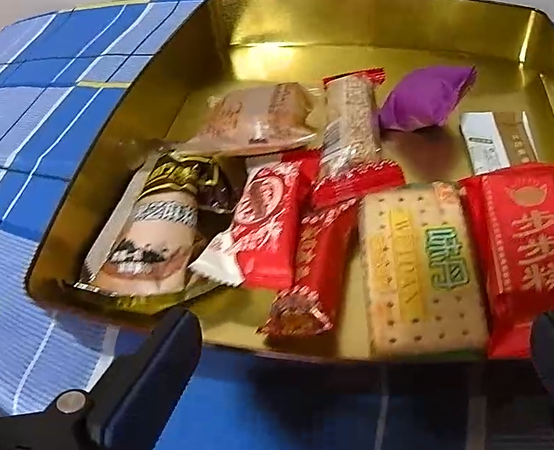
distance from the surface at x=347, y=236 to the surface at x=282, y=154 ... 65mm
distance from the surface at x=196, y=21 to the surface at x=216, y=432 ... 280mm
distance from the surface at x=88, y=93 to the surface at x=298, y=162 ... 233mm
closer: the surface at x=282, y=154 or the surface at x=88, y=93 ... the surface at x=282, y=154
